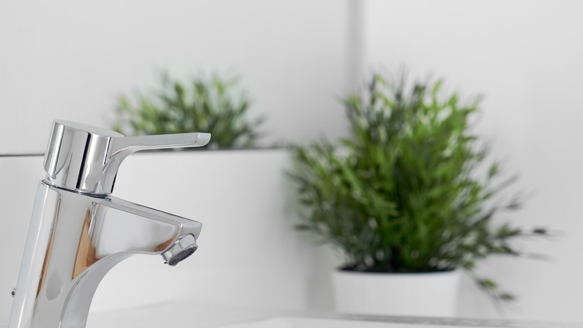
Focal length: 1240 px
Report the point-to-point distance between the green potted plant at (406, 201) and the white ceramic pot at (395, 293).
Answer: It's about 7.8 cm.
What is the depth value of the faucet lever handle at (99, 154)?
Answer: Approximately 75.7 cm.
Depth of point (409, 23) from the viewer?
Answer: 119.2 cm.
Guess how far the green potted plant at (406, 201) is from the lens.
Answer: Roughly 102.7 cm.
Would point (258, 106) be more than 160 cm from the camera in this shot?
Answer: no
Give the depth of the white ceramic pot at (395, 293) relative to the camera.
Answer: It's 101.1 cm away.
